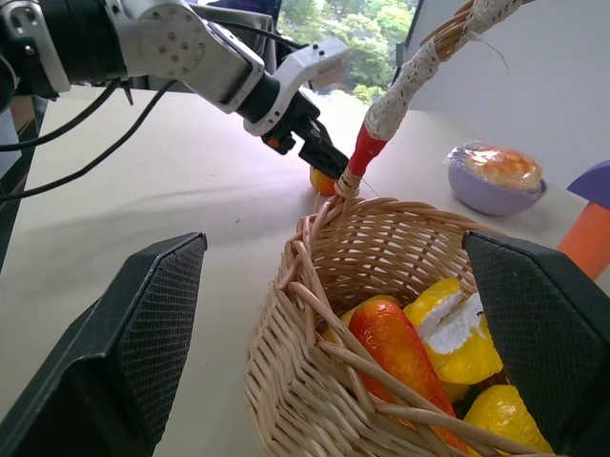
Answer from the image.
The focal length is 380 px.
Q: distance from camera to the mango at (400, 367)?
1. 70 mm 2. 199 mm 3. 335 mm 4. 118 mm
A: 2. 199 mm
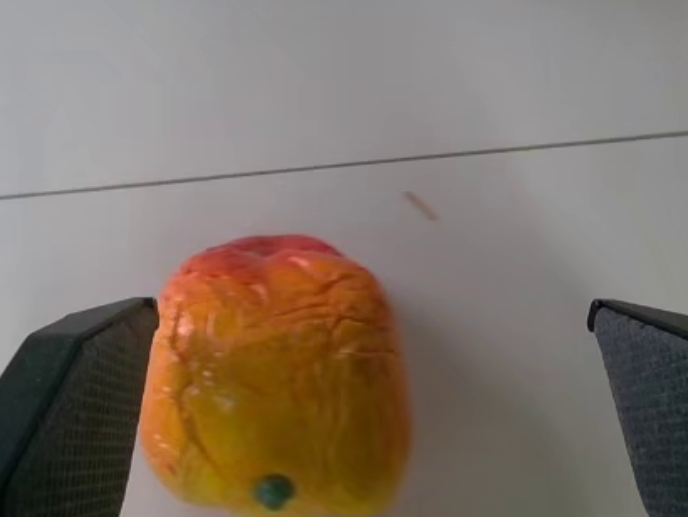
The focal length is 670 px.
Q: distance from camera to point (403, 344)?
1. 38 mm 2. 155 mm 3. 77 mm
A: 2. 155 mm
